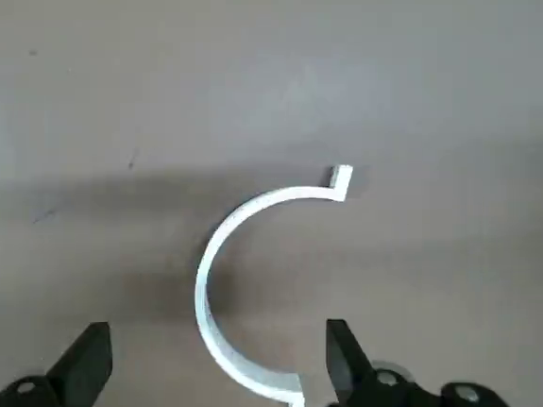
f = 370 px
| the small PVC pipe clamp at (279, 386) sideways distance from gripper (millimeters; use signs: + is left) | -37 |
| the small PVC pipe clamp at (279, 386) vert. offset from the gripper axis, wrist cam (millimeters; use signs: + is up) | -104 |
| the small PVC pipe clamp at (279, 386) depth value (millimeters) | 276 |
